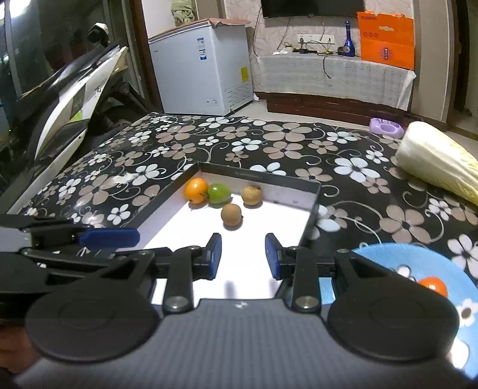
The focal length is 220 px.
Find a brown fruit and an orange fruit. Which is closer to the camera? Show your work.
Brown fruit: pixel (231, 215), depth ≈ 24.6 cm
Orange fruit: pixel (196, 187), depth ≈ 28.3 cm
Depths: 24.6 < 28.3
Answer: brown fruit
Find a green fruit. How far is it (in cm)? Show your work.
Pixel: (220, 193)
Edge pixels: (208, 193), (231, 193)
Apparent size = 231 - 208 = 23 px
True size ≈ 2.9 cm
Depth = focal length × true size / apparent size = 220 × 2.9 / 23 = 27.7 cm
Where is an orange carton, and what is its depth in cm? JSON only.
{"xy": [387, 41], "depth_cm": 102.5}
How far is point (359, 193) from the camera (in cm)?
27.7
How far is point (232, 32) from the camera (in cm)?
163.5
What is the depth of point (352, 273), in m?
0.066
